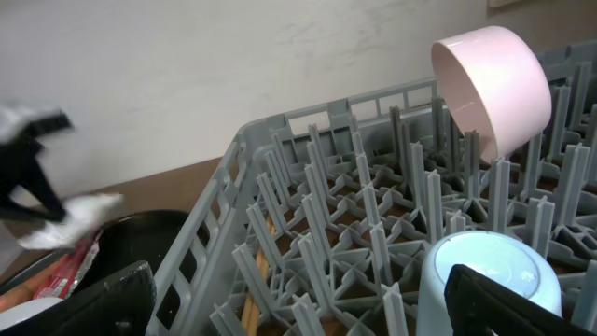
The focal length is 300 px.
the pale pink bowl est. width - 8.8 cm
the pale pink bowl depth (from camera) - 22.0 cm
